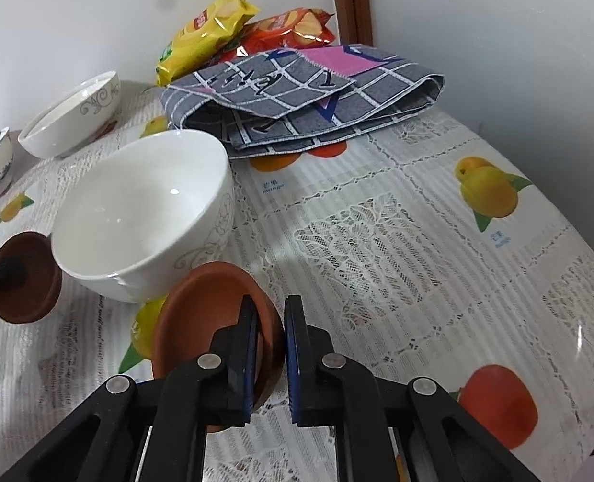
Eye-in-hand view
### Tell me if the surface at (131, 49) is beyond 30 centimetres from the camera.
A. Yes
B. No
A. Yes

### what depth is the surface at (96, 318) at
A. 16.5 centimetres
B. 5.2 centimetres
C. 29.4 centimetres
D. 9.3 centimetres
A. 16.5 centimetres

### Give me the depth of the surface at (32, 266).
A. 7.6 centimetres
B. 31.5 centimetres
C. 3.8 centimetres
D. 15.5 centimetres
D. 15.5 centimetres

